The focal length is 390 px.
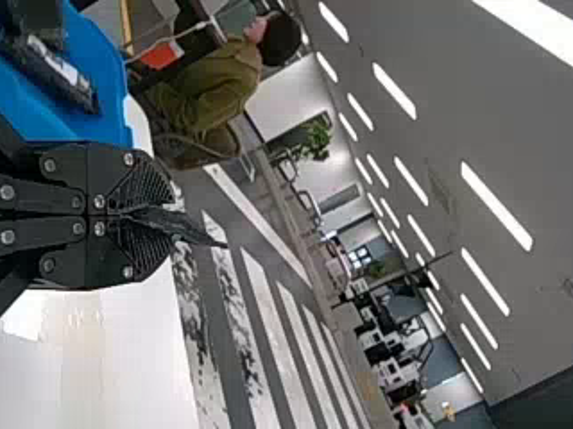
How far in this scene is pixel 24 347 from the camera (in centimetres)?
32.1

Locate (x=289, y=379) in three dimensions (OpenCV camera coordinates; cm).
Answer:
(2.5, 143.3, 335.9)

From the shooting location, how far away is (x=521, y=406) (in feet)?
4.204

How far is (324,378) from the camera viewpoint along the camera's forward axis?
4.579 meters

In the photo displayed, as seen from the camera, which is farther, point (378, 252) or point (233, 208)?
point (378, 252)

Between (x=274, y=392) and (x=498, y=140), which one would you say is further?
(x=498, y=140)

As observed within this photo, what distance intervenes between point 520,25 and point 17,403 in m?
3.117

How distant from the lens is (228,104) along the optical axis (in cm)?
150.9

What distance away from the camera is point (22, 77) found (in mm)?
506

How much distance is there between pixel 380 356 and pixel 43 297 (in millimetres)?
9514

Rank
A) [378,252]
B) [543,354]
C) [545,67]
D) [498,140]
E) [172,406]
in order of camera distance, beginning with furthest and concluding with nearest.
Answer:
1. [378,252]
2. [543,354]
3. [498,140]
4. [545,67]
5. [172,406]

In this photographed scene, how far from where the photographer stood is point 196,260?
278.5cm

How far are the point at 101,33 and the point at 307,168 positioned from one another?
699.3 centimetres

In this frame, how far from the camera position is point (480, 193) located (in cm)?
449.1

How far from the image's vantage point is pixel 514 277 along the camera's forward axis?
16.005 ft

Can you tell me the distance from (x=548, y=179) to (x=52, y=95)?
363.6 centimetres

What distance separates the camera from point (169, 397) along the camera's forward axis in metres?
0.459

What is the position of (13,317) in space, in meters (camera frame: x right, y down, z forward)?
(-0.227, 0.086, 0.328)

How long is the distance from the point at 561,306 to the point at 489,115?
2239 millimetres

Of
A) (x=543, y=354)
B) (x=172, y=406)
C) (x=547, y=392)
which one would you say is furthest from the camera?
(x=543, y=354)

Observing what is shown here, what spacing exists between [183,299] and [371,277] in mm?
6041

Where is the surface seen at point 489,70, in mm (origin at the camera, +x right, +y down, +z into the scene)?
(1720, -1221, 3214)

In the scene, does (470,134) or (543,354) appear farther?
(543,354)
